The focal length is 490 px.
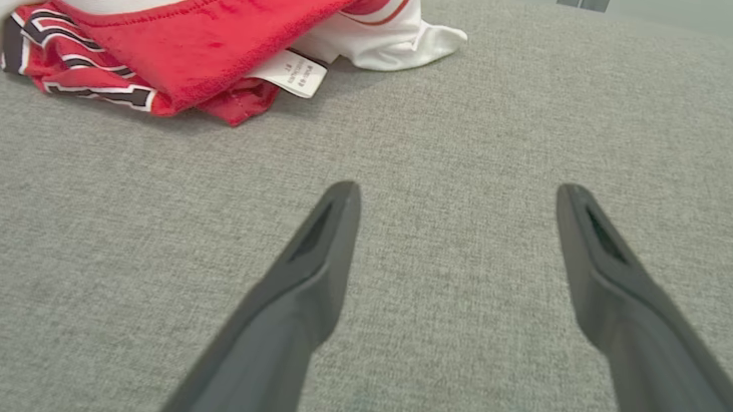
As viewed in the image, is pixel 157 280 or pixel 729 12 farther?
pixel 729 12

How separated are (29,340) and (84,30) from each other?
0.503 feet

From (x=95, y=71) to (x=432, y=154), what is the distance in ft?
0.512

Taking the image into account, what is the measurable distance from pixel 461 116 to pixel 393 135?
38 mm

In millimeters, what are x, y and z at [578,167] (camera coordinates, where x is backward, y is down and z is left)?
(-217, -18, -99)

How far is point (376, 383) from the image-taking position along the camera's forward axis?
6.22 inches

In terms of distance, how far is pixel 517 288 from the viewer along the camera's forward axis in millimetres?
176

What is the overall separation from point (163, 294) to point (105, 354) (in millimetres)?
24

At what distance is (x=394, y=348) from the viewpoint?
6.47 inches

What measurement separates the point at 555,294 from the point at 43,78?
9.86 inches

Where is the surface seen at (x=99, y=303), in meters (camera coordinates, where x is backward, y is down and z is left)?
(-0.178, 0.032, 0.087)

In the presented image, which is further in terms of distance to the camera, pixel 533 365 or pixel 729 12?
pixel 729 12

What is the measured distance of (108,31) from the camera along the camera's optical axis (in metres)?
0.238

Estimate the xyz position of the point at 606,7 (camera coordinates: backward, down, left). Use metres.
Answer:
(-0.658, -0.293, -0.351)

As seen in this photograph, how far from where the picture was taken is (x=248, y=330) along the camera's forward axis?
0.244 feet

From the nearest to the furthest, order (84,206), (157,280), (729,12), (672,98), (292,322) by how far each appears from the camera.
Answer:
(292,322) → (157,280) → (84,206) → (672,98) → (729,12)

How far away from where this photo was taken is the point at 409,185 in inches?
8.22

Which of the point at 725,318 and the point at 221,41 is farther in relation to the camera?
the point at 221,41

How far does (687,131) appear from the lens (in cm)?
23.7

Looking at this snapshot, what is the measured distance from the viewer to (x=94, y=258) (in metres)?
0.190

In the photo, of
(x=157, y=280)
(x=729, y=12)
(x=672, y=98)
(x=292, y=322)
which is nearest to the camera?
(x=292, y=322)

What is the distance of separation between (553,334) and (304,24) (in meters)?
0.166

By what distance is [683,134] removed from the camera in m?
0.235
